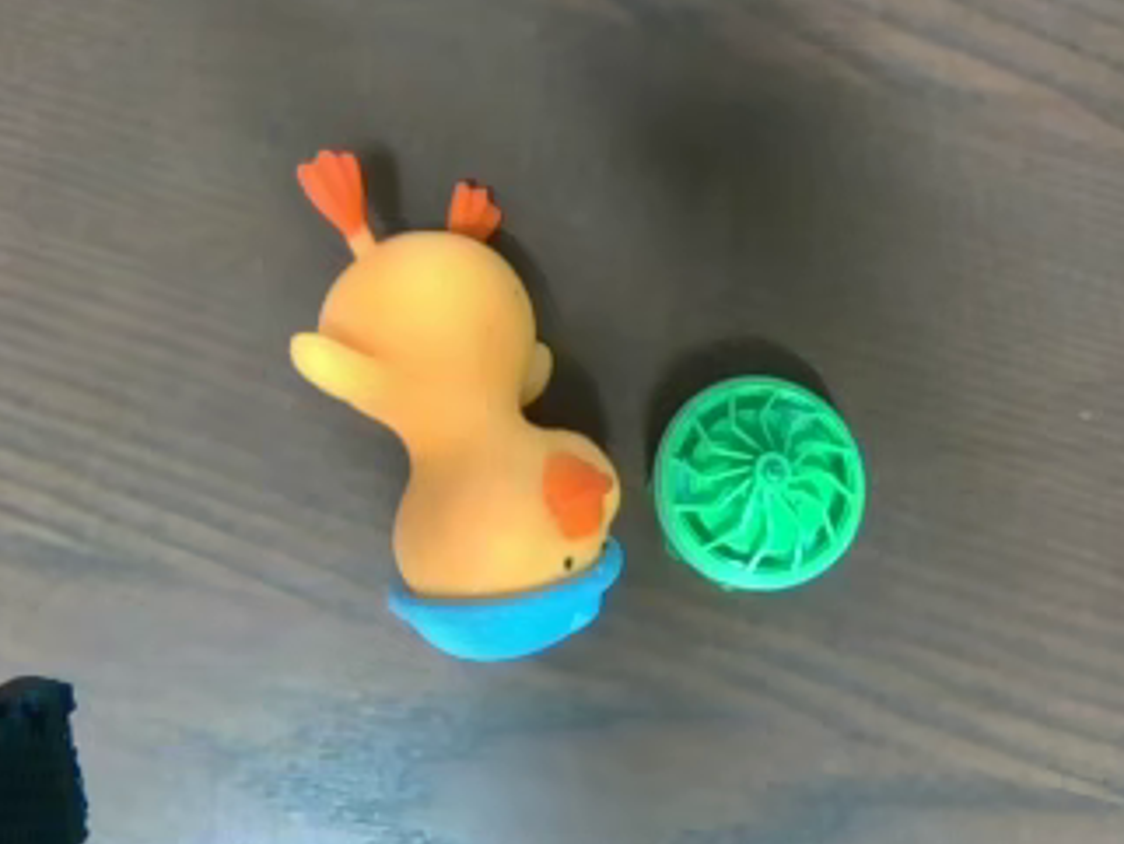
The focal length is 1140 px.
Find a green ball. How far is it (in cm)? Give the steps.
Position in the image: (758, 464)
Opposite edges: (759, 376), (759, 590)
Apparent size = 590 - 376 = 214 px
Actual size ~ 5.2 cm
Distance = focal length * actual size / apparent size = 1140 * 5.2 / 214 = 27.7 cm
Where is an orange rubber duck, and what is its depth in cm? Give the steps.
Position in the image: (425, 351)
Opposite edges: (345, 151), (548, 647)
Apparent size = sqrt((548 - 345)**2 + (647 - 151)**2) = 536 px
Actual size ~ 12.6 cm
Distance = focal length * actual size / apparent size = 1140 * 12.6 / 536 = 26.8 cm
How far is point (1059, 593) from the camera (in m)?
0.300
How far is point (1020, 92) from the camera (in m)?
0.337
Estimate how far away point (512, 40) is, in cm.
32.7
